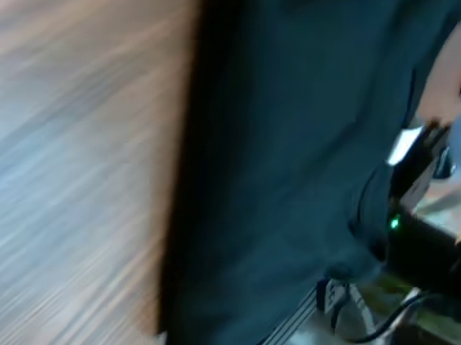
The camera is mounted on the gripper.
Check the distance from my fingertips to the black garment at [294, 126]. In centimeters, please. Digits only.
10.5
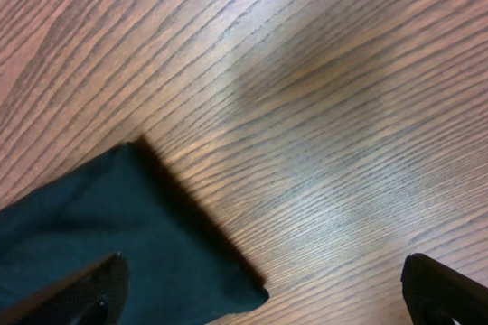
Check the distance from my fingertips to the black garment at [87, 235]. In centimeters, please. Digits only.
24.5
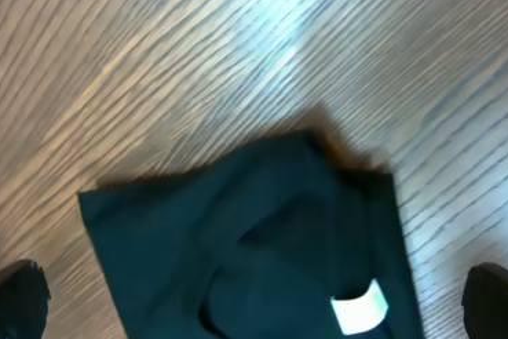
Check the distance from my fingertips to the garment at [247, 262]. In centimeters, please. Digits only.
21.4
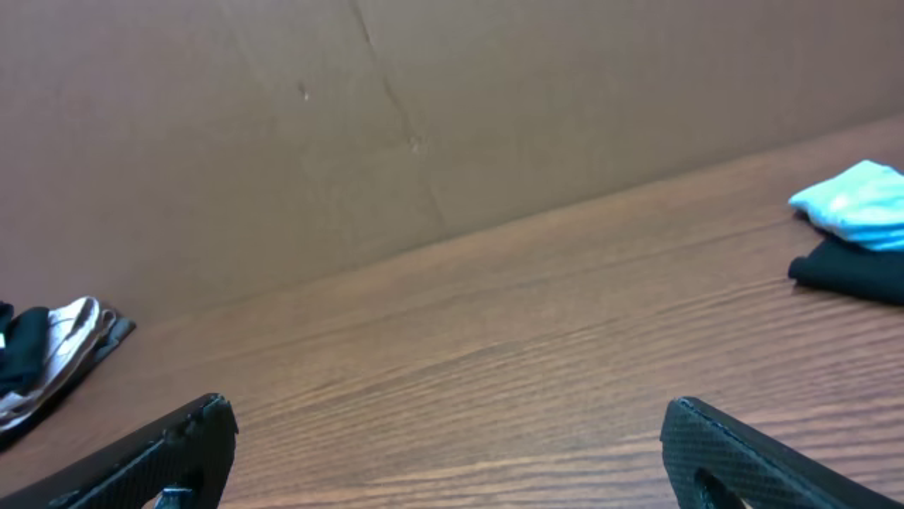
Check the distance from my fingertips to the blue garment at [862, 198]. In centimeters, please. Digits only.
42.9
